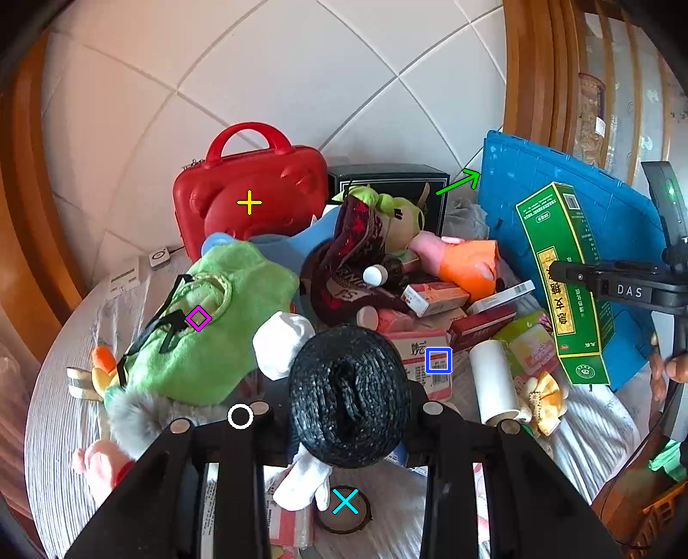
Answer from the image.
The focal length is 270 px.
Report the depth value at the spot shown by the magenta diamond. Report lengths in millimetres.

204

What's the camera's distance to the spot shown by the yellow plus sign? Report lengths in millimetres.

400

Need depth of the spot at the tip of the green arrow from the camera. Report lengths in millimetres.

841

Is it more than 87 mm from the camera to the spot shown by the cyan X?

Yes

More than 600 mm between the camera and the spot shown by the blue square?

No

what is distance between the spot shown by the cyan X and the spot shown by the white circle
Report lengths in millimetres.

217

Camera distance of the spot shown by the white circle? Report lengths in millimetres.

70

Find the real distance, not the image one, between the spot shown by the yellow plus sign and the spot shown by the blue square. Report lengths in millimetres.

362

